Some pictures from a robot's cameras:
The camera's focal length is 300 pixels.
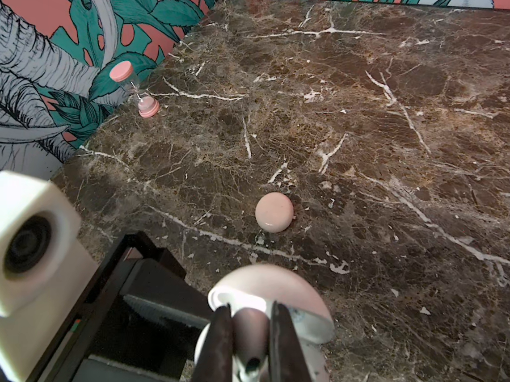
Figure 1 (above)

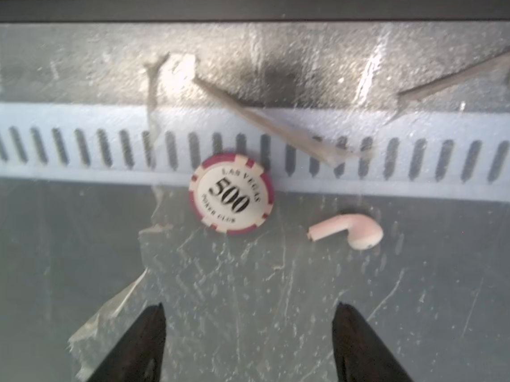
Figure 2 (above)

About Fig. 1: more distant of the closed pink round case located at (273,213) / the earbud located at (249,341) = the closed pink round case
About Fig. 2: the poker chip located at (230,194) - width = 3.9 cm
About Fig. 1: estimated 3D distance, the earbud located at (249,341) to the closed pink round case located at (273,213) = 30.0 cm
